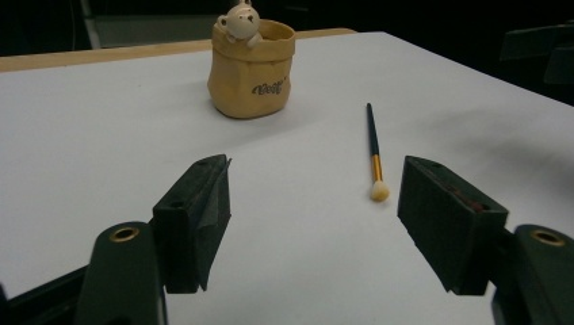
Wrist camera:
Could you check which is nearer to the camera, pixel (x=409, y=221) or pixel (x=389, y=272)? The closer one is pixel (x=409, y=221).
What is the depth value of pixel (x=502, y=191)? 0.264 m, roughly.
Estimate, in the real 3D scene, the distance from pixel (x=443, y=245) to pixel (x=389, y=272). I'd say 0.114 m.
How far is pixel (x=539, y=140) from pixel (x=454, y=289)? Best guess: 0.391 m.
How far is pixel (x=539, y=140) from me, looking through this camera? Depth: 0.354 m.
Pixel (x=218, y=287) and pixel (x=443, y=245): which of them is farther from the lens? That would be pixel (x=218, y=287).
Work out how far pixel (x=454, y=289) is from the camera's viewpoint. It's 0.074 m away.
